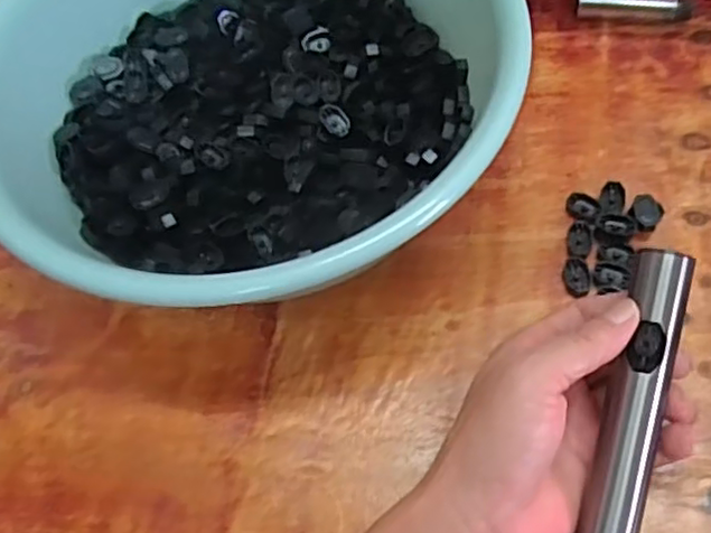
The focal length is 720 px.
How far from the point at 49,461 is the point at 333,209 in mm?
197

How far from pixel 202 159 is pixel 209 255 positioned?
72 mm

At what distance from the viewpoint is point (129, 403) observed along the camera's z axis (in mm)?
387

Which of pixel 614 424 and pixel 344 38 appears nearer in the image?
pixel 614 424

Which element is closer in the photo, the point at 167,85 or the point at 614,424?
the point at 614,424

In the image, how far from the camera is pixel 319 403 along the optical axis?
1.240 feet

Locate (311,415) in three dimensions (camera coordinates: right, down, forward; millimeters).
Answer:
(-22, 78, 375)

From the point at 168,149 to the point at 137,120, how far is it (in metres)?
0.028

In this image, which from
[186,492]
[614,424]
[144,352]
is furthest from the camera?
[144,352]

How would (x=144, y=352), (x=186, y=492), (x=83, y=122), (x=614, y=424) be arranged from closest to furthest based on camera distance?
1. (x=614, y=424)
2. (x=186, y=492)
3. (x=144, y=352)
4. (x=83, y=122)

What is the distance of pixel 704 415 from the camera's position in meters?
0.354

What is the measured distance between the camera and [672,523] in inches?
12.93

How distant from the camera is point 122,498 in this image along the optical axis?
36.6cm

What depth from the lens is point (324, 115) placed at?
0.429 metres

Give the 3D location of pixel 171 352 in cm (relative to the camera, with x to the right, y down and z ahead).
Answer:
(-10.0, 4.7, 39.9)

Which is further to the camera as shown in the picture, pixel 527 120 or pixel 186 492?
pixel 527 120

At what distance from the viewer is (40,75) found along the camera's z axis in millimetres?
424

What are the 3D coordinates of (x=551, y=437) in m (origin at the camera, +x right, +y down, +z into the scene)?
(0.081, 0.070, 0.290)

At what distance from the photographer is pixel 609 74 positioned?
463mm

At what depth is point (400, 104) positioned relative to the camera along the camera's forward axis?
42.4 centimetres

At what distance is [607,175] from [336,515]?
250 millimetres

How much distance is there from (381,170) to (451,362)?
4.54 inches

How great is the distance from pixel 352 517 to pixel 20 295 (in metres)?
0.234
